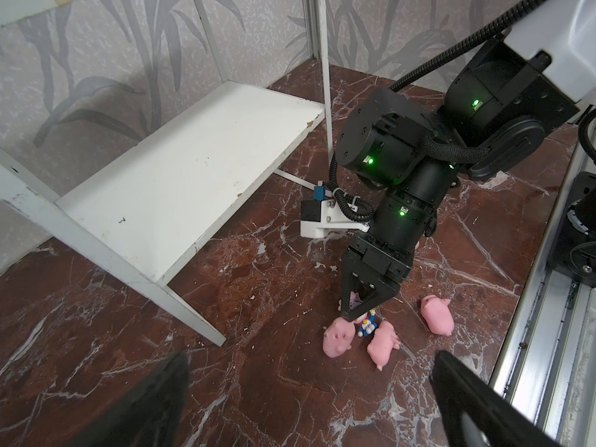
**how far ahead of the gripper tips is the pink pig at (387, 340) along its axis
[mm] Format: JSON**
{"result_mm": 140}

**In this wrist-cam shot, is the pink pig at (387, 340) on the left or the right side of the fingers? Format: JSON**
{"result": "right"}

